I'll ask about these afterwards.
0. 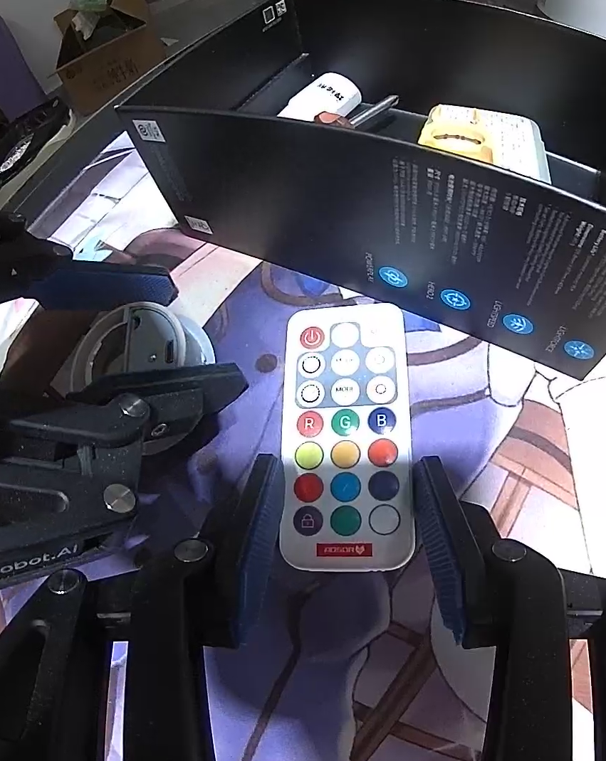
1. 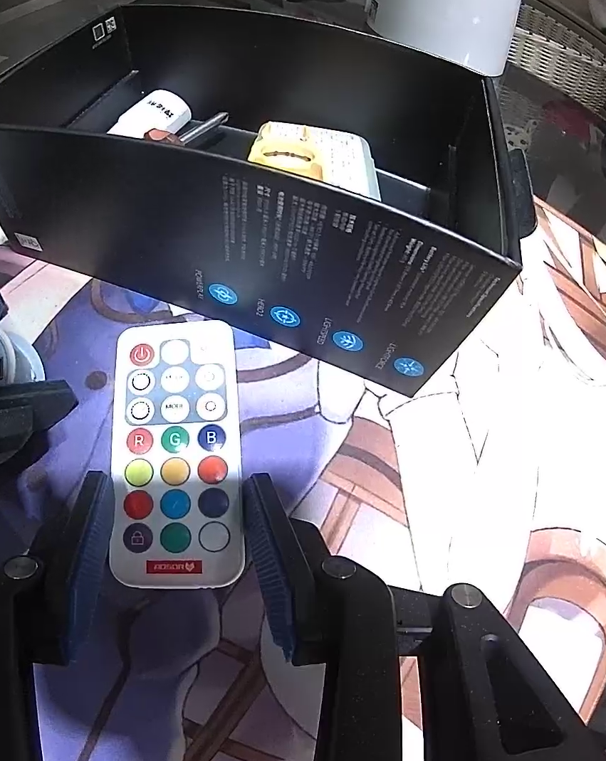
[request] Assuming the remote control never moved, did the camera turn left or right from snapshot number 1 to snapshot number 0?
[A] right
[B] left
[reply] [B]
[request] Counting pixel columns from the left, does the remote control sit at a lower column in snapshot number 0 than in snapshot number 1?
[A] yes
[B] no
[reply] [B]
